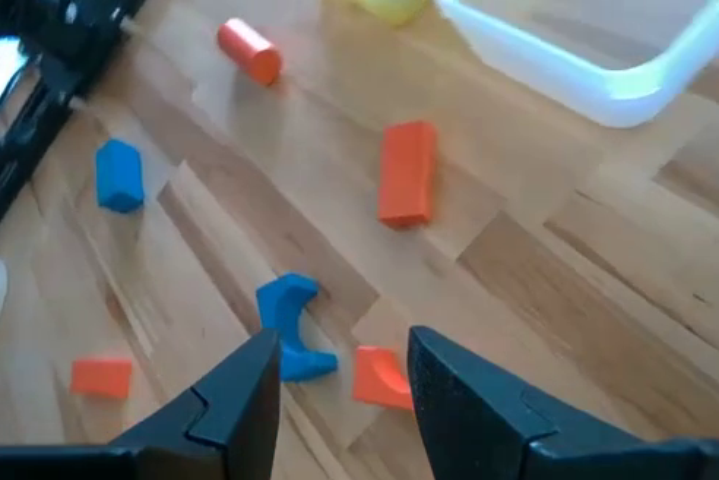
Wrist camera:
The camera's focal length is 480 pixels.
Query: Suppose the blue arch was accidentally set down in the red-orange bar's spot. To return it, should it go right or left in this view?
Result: left
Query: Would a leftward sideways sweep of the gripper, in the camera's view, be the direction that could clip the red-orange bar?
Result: no
